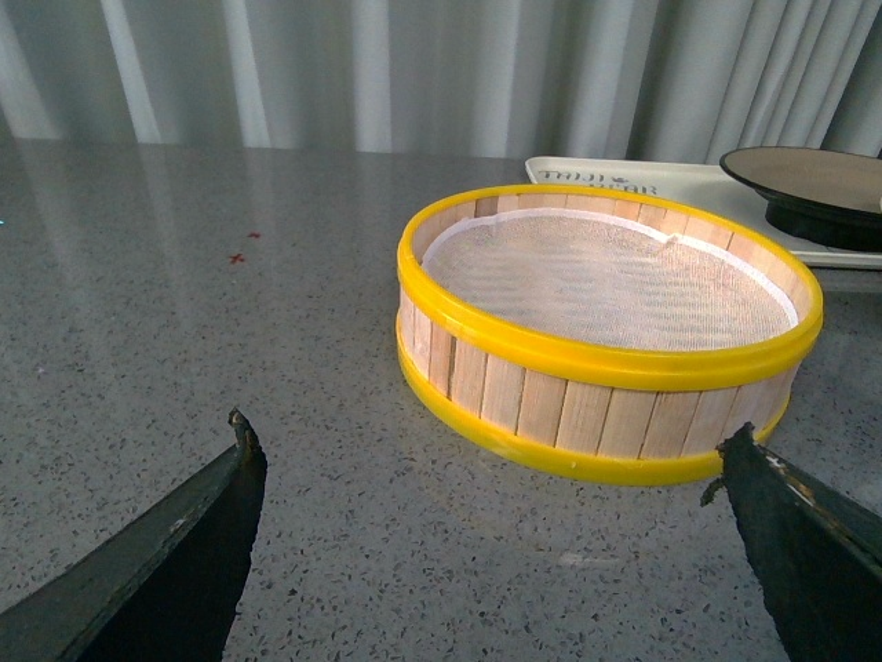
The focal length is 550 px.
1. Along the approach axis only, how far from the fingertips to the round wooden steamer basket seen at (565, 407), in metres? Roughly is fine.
0.10m
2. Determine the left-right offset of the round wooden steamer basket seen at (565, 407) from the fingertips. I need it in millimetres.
42mm right
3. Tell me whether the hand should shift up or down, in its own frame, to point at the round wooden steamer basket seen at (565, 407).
down
